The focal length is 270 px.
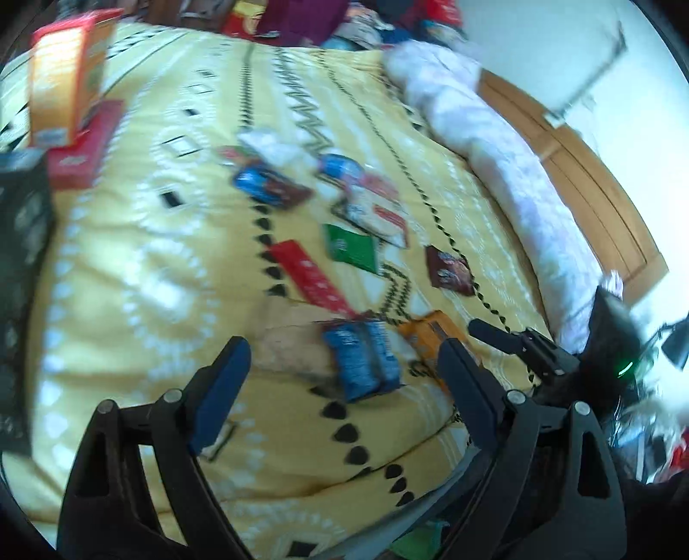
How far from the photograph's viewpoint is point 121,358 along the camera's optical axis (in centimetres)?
11.7

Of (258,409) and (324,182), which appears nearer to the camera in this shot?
(258,409)

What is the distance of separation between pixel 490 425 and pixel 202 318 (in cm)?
17.5

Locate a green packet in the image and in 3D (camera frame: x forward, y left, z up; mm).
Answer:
(351, 248), at (282, -12, 30)

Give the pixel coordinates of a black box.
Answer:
[22,259]

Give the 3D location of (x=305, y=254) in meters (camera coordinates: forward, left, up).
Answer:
(0.251, 0.033, 0.021)

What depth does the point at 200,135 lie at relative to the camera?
265mm

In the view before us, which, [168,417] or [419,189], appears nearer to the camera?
[168,417]

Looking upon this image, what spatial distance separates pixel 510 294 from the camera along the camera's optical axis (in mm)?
439

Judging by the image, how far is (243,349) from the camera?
0.345 feet

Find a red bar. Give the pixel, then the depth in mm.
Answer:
(310, 276), 238 mm

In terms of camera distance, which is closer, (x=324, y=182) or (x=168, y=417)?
(x=168, y=417)

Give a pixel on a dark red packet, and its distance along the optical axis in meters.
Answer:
(448, 269), 0.346 meters

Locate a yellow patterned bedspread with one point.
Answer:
(129, 259)

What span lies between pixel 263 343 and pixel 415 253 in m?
0.251

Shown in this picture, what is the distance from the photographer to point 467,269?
0.363 metres

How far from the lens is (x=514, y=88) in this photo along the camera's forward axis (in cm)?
86.0

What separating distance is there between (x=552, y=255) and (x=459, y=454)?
46.3 centimetres

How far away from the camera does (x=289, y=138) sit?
36.7 cm

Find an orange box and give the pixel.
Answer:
(65, 78)

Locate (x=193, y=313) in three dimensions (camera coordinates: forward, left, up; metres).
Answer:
(0.163, 0.101, -0.026)

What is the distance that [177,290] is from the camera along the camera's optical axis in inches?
6.45

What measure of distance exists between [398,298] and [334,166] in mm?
212
